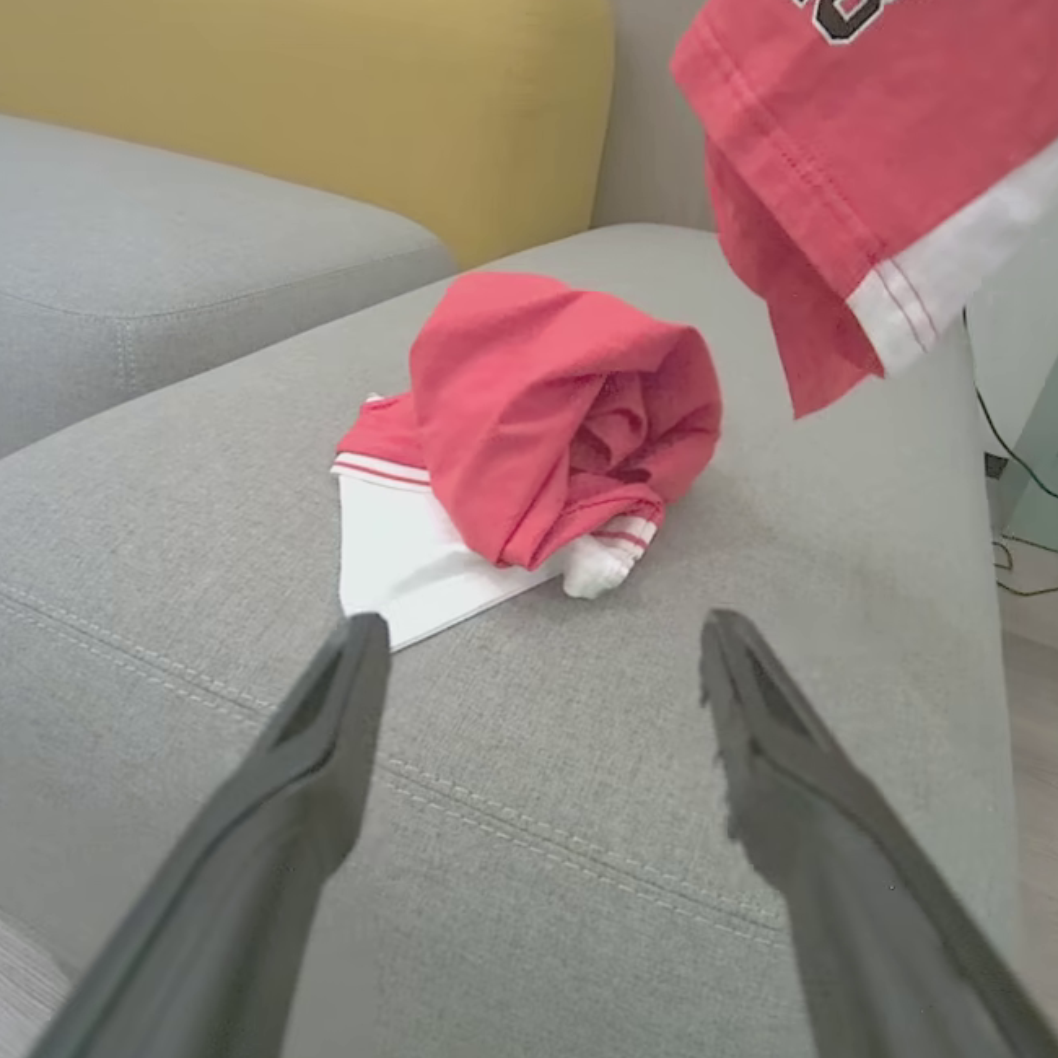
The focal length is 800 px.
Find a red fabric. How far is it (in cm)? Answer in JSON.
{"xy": [552, 420], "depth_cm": 33.4}
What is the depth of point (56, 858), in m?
0.37
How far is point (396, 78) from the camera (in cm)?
101.5
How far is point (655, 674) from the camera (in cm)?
33.3
